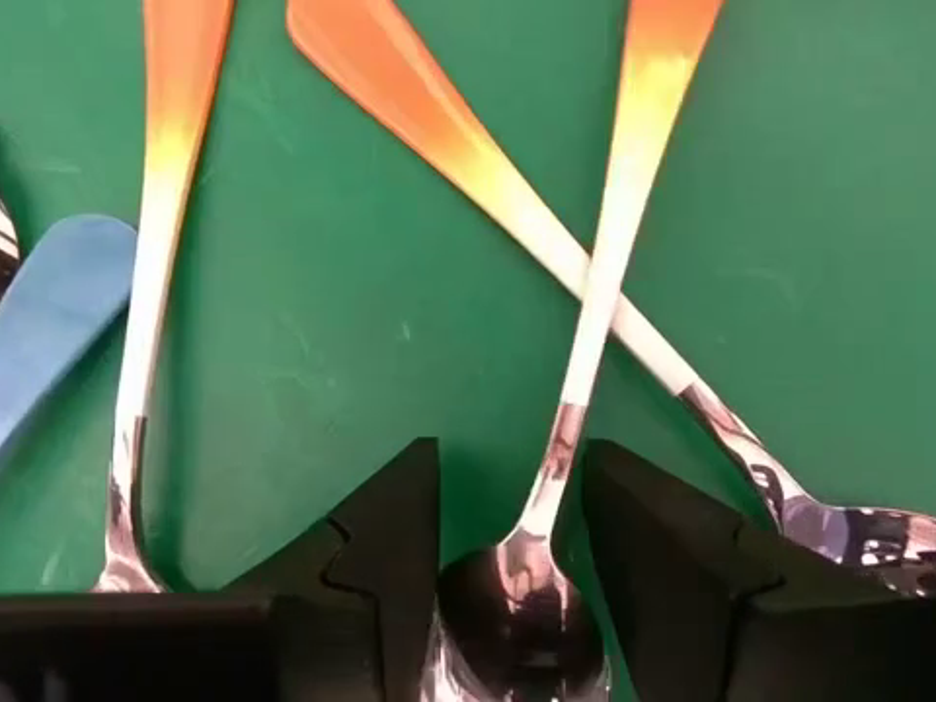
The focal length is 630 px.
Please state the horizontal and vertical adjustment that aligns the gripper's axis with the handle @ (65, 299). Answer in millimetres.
It's 81 millimetres left and 26 millimetres up in the gripper's frame.
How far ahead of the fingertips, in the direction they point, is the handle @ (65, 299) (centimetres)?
The handle @ (65, 299): 1.4 centimetres.
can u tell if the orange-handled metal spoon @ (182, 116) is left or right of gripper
Left for the orange-handled metal spoon @ (182, 116).
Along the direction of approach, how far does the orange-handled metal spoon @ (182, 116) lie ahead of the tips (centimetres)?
Roughly 3.1 centimetres ahead of the tips.
